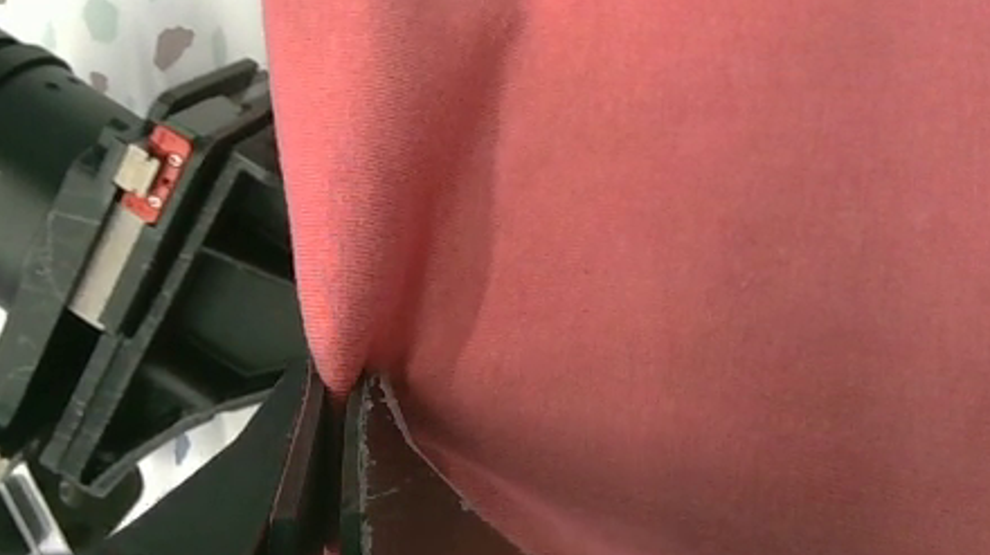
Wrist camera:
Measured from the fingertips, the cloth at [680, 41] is 85 millimeters away.
